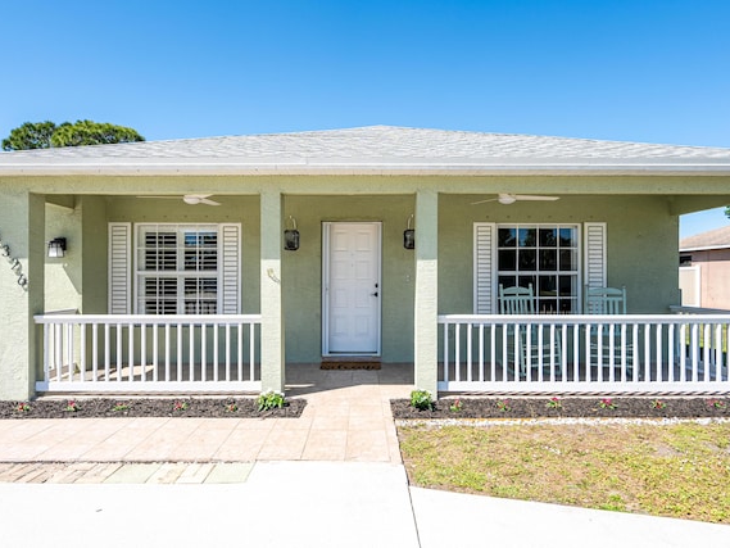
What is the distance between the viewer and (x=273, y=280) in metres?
5.19

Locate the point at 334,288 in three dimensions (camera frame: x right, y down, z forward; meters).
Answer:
(-0.50, 0.23, 7.29)

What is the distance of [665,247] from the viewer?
23.9 ft

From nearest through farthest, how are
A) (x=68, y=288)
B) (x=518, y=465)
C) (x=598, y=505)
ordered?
(x=598, y=505) < (x=518, y=465) < (x=68, y=288)

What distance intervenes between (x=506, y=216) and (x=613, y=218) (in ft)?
5.78

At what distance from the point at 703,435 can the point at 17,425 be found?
6.81 meters

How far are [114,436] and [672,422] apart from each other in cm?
562

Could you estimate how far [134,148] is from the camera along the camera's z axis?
19.6 ft

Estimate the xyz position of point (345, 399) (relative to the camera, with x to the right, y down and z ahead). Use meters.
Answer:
(-0.23, 1.51, 5.35)

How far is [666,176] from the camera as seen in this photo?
206 inches

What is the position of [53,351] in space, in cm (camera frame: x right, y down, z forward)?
(-450, 111, 640)

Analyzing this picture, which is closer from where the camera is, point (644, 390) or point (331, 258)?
point (644, 390)

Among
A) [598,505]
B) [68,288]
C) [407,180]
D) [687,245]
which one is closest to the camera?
[598,505]

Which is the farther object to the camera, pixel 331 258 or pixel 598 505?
pixel 331 258

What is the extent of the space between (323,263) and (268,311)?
2142mm

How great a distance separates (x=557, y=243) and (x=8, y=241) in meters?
7.54

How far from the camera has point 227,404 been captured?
16.6ft

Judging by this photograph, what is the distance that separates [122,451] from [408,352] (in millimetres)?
4389

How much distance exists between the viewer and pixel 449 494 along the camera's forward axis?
3124 mm

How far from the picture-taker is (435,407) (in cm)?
504

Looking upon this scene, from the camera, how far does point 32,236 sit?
17.0ft

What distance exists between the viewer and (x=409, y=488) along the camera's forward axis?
3.22m

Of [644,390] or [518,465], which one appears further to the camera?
[644,390]
